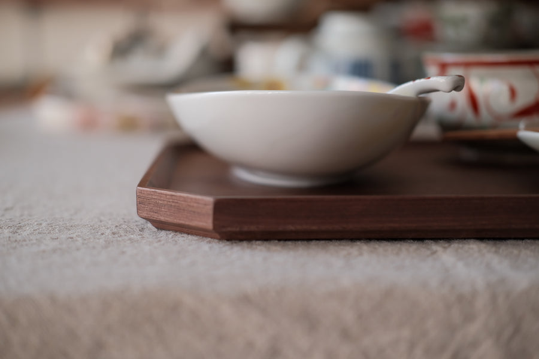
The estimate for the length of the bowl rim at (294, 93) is 135mm.
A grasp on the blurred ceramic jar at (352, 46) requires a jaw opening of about 98mm.
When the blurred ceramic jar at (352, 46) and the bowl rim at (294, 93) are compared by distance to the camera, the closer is the bowl rim.
